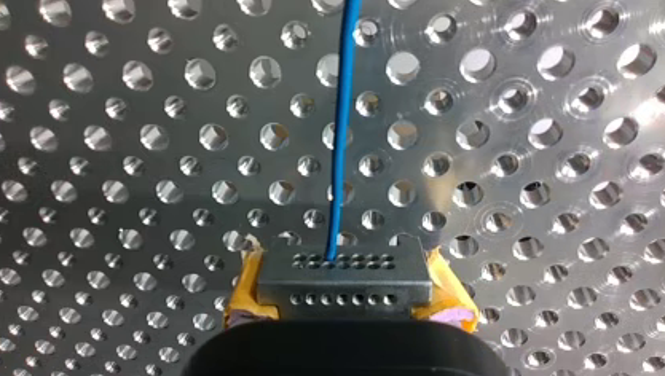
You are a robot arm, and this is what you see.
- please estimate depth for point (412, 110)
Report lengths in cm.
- About 14.1 centimeters.
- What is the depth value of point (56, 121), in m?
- About 0.160 meters.
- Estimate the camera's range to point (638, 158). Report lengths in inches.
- About 5.4 inches.
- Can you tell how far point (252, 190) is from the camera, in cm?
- About 16.1 centimeters.
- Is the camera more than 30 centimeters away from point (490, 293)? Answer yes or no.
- No.
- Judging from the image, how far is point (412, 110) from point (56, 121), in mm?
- About 115 millimeters.
